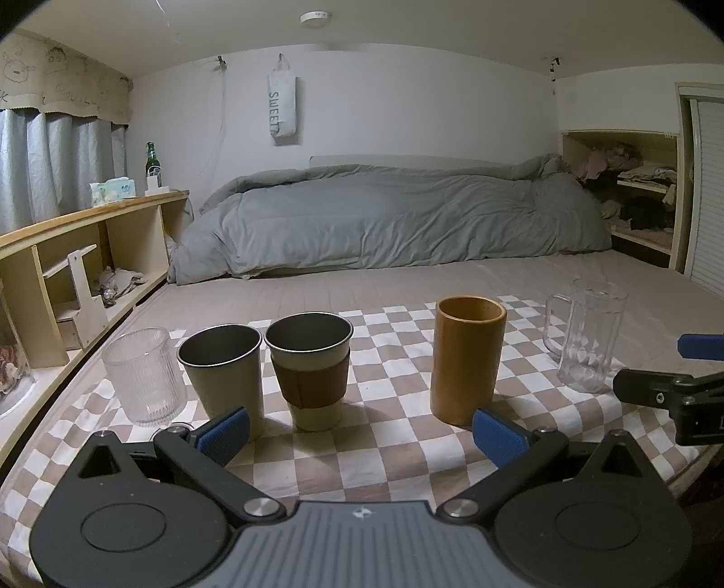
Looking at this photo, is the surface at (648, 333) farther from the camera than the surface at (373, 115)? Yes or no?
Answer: no
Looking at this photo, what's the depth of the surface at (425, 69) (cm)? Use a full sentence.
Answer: The z-distance from the camera to the surface at (425, 69) is 120.8 cm.
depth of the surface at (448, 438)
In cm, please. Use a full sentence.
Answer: From where the picture was taken, the surface at (448, 438) is about 31.3 cm away.
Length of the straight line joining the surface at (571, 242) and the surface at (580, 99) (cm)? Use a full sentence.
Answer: The distance from the surface at (571, 242) to the surface at (580, 99) is 88.0 cm.
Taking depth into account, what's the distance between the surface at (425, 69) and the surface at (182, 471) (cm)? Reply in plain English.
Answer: Straight-line distance, the surface at (425, 69) to the surface at (182, 471): 172.1 cm.
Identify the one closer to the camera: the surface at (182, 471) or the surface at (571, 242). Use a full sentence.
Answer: Of the surface at (182, 471) and the surface at (571, 242), the shallower in depth is the surface at (182, 471).
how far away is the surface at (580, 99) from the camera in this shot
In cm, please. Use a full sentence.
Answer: The surface at (580, 99) sits 117.8 cm from the camera.
